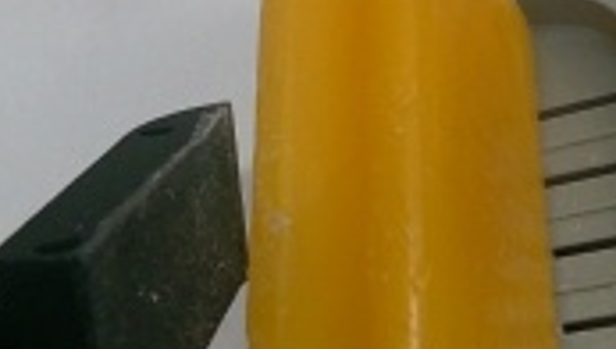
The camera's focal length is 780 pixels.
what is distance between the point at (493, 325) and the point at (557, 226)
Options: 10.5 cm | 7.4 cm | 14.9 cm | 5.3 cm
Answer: 5.3 cm
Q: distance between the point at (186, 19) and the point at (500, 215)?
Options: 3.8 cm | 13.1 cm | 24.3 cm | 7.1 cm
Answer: 13.1 cm
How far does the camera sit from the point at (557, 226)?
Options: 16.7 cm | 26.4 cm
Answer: 16.7 cm
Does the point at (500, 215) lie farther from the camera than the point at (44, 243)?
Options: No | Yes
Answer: Yes
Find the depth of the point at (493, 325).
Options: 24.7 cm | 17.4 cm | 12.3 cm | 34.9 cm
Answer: 12.3 cm
